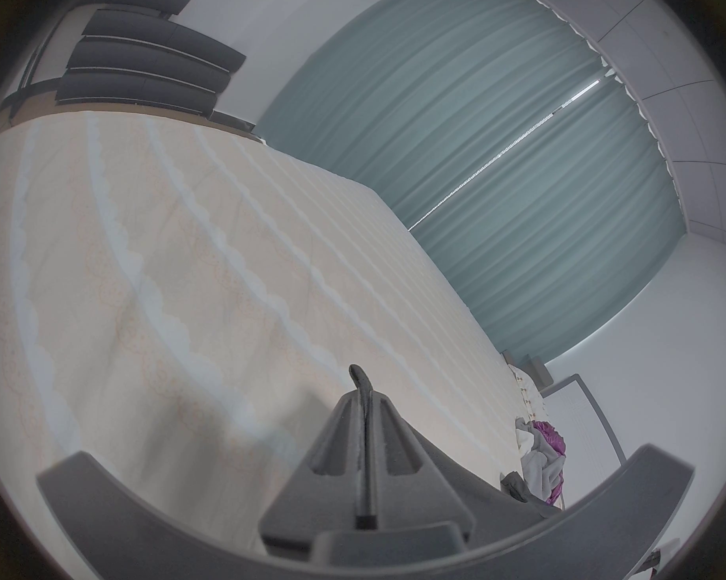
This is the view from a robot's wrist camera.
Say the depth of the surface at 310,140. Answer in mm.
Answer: About 1318 millimeters from the camera.
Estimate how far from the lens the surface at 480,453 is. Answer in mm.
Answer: 252 millimeters from the camera.
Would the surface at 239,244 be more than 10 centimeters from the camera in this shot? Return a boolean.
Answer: true
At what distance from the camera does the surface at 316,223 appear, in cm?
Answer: Estimated at 30.8 centimeters.
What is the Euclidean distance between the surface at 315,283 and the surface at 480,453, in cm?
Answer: approx 37.3 centimeters
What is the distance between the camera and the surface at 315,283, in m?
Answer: 0.219 meters from the camera.
